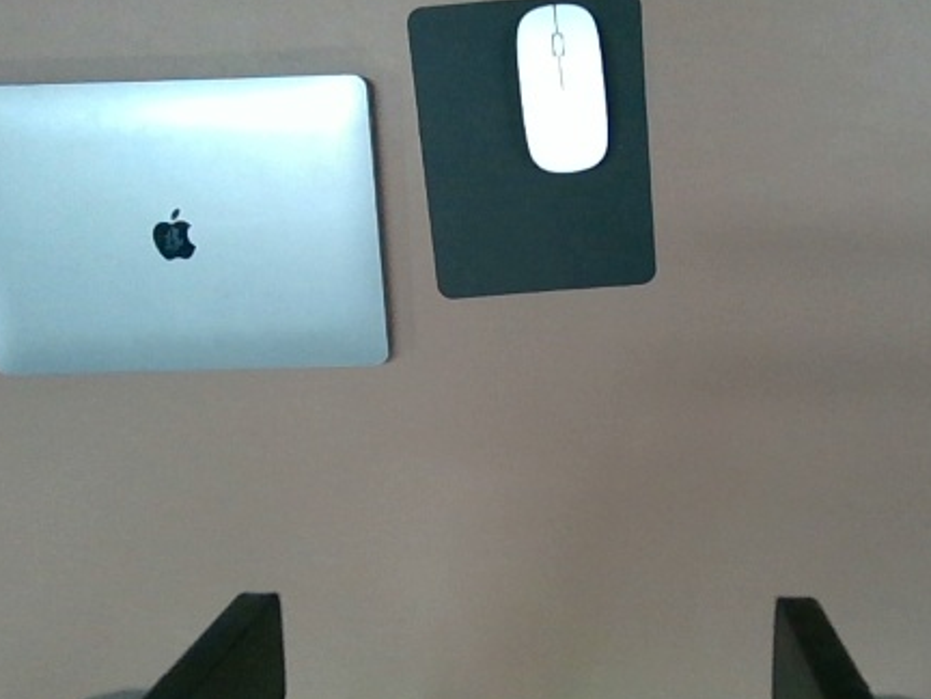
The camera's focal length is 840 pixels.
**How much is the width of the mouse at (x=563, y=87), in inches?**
About 2.4 inches

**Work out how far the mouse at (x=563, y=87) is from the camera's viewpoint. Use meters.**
About 0.582 meters

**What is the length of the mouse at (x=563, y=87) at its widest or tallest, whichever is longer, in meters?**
About 0.114 meters

